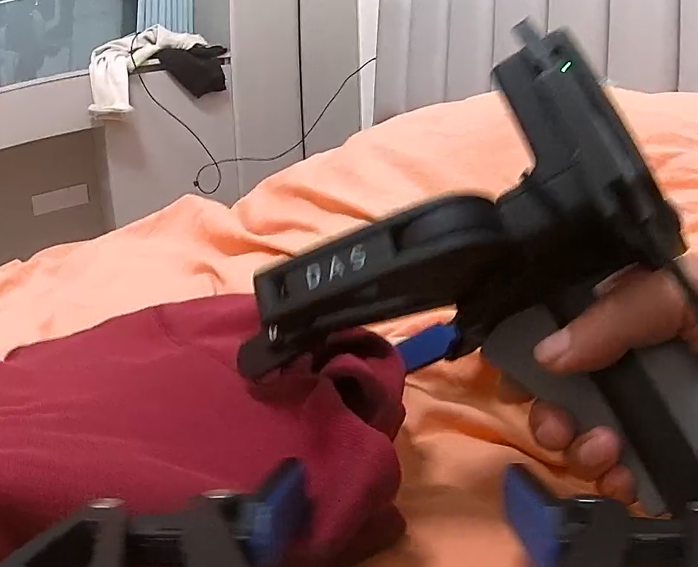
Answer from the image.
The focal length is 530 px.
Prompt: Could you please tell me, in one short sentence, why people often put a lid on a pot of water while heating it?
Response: A lid keeps heat in, so the water boils sooner.

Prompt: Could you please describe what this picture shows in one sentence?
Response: A hand holds a black gripper device that is grasping a dark red piece of fabric on a bed with orange covers, with the blue-tipped jaws of another gripper at the bottom edge.

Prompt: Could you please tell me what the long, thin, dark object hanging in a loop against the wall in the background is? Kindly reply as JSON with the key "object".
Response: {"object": "cable"}

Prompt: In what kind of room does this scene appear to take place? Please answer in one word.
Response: Bedroom

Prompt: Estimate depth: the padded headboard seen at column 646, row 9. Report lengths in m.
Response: 0.807

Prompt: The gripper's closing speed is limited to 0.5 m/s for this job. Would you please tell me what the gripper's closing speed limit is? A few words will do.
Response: 0.5 m/s

